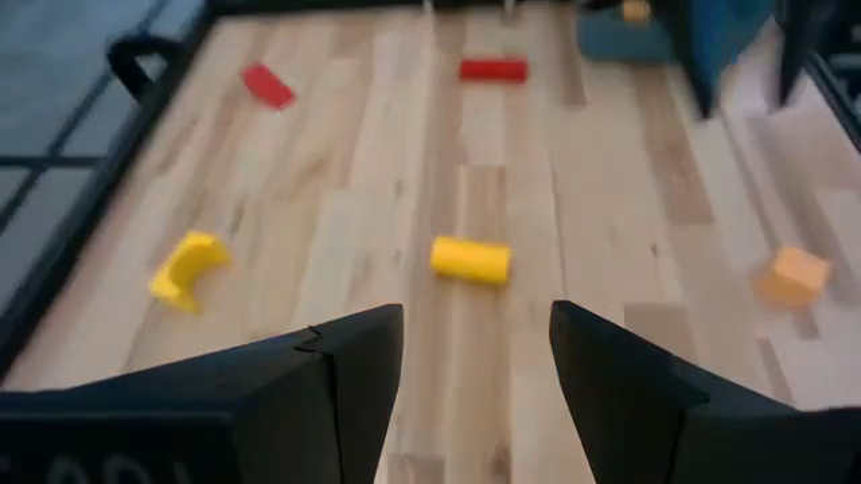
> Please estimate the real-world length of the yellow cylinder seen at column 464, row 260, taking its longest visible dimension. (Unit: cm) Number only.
6.1
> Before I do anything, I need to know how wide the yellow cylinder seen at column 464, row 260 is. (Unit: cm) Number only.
2.9
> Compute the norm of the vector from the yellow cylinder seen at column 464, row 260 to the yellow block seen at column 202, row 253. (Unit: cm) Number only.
23.0
